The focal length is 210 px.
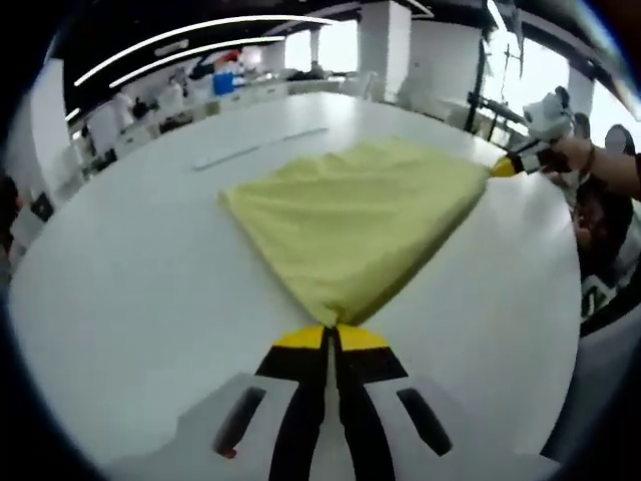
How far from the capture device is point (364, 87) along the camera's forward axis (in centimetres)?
207.1

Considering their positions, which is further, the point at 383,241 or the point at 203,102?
the point at 203,102

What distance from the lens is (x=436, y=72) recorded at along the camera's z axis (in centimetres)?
302.7

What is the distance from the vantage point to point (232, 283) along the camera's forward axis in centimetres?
15.4

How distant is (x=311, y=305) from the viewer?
0.422 ft

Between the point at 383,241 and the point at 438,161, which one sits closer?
the point at 383,241

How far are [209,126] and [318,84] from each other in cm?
230.7

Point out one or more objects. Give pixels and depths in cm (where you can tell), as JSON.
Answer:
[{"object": "yellow-green garment", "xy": [361, 216], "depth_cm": 19.3}, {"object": "white table", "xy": [120, 301]}]

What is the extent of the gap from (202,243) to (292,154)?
20.6 centimetres

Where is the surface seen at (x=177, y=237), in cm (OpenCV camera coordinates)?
(-16.4, 0.1, 19.0)

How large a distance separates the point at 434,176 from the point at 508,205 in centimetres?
13.3

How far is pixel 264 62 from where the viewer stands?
4.126m

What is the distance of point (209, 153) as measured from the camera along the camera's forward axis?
1.170 ft

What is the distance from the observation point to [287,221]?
198mm

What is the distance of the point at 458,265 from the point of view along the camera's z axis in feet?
0.538

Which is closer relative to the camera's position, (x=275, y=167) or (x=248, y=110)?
(x=275, y=167)

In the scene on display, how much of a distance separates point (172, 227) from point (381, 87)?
156.32 inches

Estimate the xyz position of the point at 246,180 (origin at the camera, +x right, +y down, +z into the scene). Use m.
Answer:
(-0.110, -0.075, 0.266)
